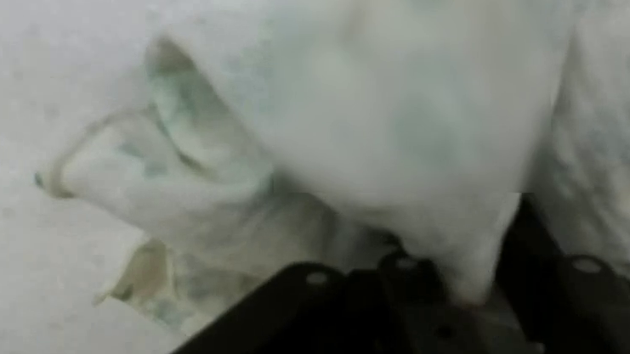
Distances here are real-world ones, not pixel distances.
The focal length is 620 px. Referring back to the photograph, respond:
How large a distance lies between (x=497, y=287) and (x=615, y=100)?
0.167 ft

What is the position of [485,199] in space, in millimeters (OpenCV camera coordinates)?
(38, 5, 137)

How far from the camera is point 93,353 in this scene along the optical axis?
193 mm

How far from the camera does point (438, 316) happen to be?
0.101 metres

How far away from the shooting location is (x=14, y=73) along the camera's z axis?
0.158 meters

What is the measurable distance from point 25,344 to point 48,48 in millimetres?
92

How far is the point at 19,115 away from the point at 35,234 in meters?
0.035

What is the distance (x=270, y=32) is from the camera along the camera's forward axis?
149 millimetres

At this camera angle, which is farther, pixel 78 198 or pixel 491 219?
pixel 78 198

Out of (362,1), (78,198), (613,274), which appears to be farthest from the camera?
(78,198)

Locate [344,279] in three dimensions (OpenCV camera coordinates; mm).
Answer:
(6, 20, 121)

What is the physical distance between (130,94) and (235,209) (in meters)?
0.041

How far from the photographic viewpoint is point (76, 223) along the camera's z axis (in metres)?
0.175

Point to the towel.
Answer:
(418, 82)

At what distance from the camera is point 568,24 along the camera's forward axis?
0.444 feet

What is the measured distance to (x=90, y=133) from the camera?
0.161m

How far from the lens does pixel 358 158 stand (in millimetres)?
140

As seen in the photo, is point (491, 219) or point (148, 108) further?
point (148, 108)
